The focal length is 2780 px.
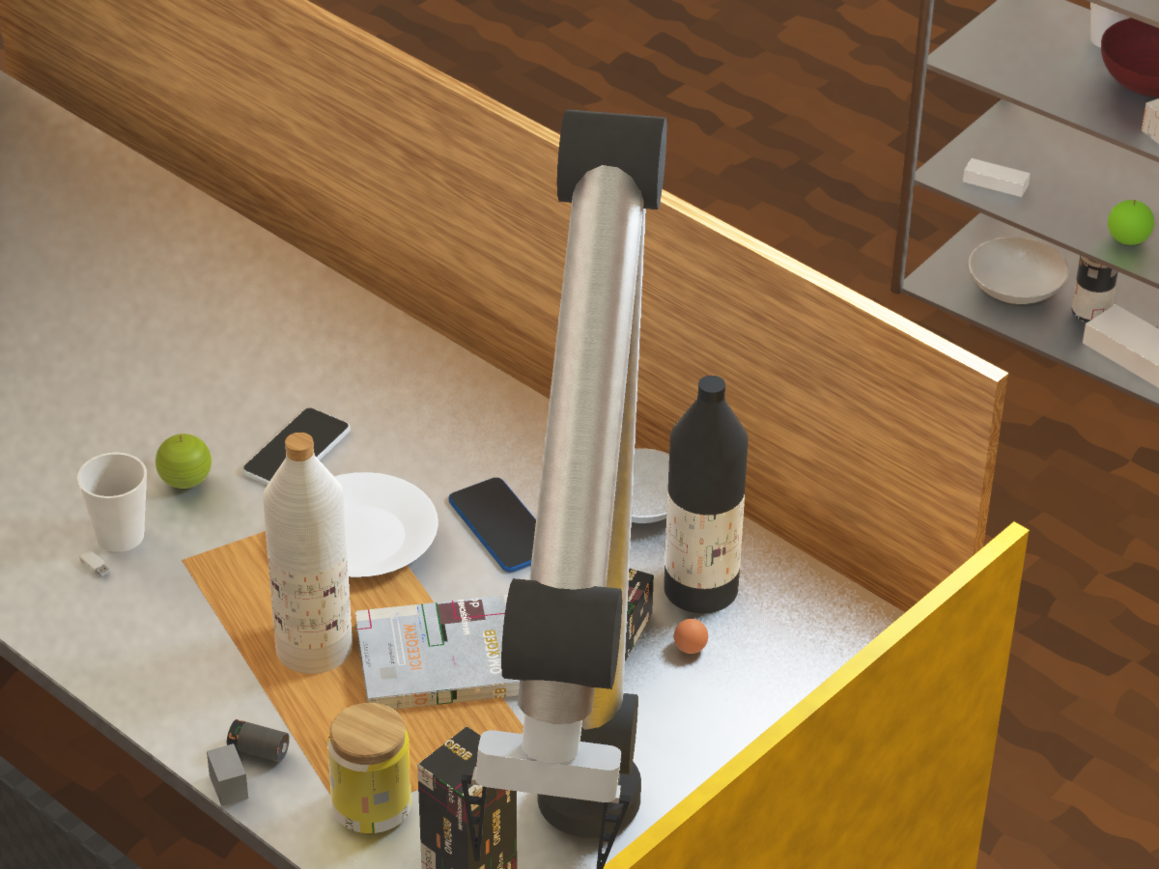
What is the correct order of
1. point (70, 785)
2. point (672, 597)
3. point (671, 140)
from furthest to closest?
1. point (671, 140)
2. point (70, 785)
3. point (672, 597)

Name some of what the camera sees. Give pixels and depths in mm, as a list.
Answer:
- cup (115,499): 3244 mm
- block (227,774): 2992 mm

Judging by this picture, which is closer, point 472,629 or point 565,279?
point 565,279

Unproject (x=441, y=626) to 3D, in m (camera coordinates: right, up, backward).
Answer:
(-0.158, -0.220, -3.192)

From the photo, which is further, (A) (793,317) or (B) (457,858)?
(A) (793,317)

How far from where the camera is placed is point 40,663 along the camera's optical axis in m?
3.170

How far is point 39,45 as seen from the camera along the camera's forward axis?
408.9cm

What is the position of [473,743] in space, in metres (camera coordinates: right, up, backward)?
(-0.107, -0.314, -2.822)

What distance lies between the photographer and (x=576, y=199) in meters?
2.548

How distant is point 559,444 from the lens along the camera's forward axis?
2419mm

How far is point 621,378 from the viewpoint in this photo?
246.3cm

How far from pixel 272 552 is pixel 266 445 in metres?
0.408

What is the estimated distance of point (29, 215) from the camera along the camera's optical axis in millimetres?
3824

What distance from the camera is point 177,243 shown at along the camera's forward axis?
148.78 inches

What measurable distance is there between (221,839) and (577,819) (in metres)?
1.103

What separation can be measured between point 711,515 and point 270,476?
1.937 ft

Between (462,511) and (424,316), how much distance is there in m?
0.454

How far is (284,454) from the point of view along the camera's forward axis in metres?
3.438
